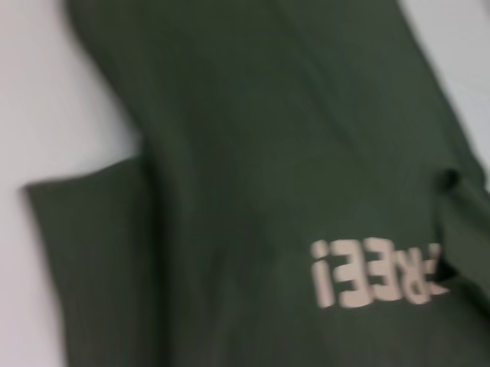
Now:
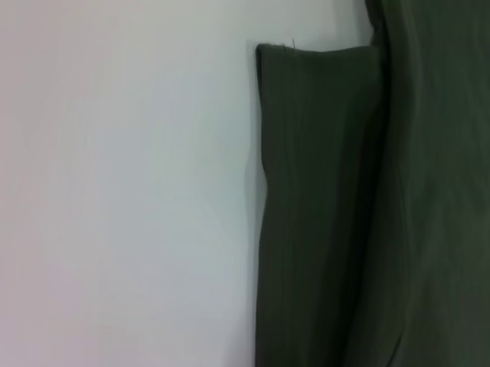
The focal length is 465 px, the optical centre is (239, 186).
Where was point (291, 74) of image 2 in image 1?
[63, 199]
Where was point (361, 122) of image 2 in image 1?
[144, 219]
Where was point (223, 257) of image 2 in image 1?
out of view
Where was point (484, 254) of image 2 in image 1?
[284, 294]
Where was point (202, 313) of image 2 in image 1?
out of view
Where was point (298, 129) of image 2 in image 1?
[80, 245]
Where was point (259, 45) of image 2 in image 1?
[24, 184]
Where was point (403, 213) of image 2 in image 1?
[190, 291]
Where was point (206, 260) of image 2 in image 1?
out of view
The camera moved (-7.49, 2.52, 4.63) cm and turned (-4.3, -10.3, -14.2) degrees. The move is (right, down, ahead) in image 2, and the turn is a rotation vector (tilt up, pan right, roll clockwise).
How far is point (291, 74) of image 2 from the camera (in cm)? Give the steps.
Match in image 1: (63, 199)
Lens distortion: small
With the camera's turn undone = (63, 199) rotated by (4.3, 10.3, 14.2) degrees = (158, 133)
Disparity in x = 158 - 291 = -133 px
Pixels from centre = 158 - 239 = -81 px
Depth = (focal length * move right - pixels from centre * move ahead) / disparity = (465 * (-7.49) - (-81) * 4.63) / (-133) = (-3482.85 - (-375.03)) / (-133) = -3107.82 / (-133) = 23.4 cm
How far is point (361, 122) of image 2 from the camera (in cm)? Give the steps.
Match in image 1: (144, 219)
Lens distortion: small
With the camera's turn undone = (144, 219) rotated by (4.3, 10.3, 14.2) degrees = (227, 170)
Disparity in x = 227 - 361 = -134 px
Pixels from centre = 227 - 239 = -12 px
Depth = (focal length * move right - pixels from centre * move ahead) / disparity = (465 * (-7.49) - (-12) * 4.63) / (-134) = (-3482.85 - (-55.56)) / (-134) = -3427.29 / (-134) = 25.6 cm
